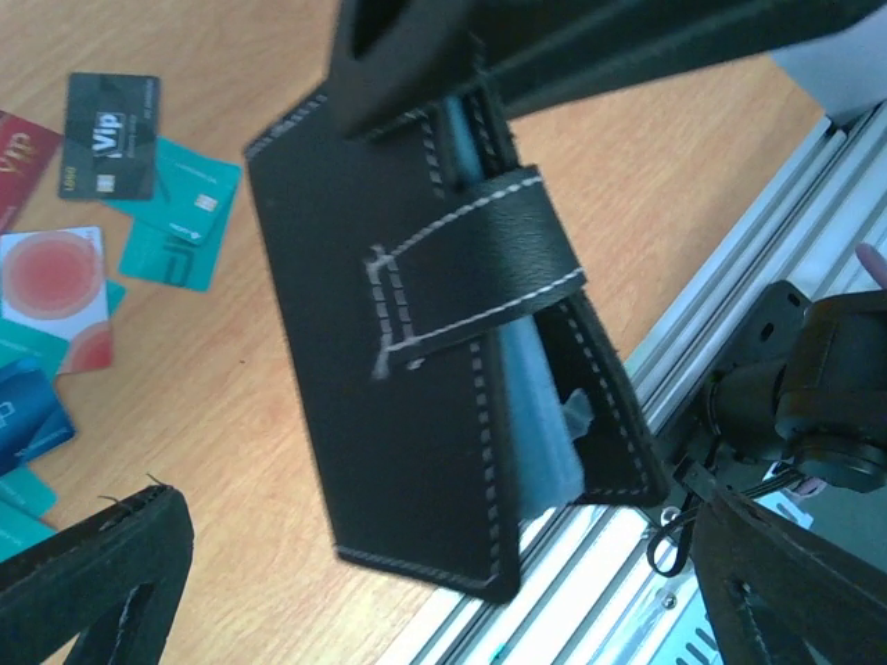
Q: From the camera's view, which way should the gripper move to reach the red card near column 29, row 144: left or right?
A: left
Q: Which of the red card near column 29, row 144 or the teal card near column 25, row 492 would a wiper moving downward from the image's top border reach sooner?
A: the red card
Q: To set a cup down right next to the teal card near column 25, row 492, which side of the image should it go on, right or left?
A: left
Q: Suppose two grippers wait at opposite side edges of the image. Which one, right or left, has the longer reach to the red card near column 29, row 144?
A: right
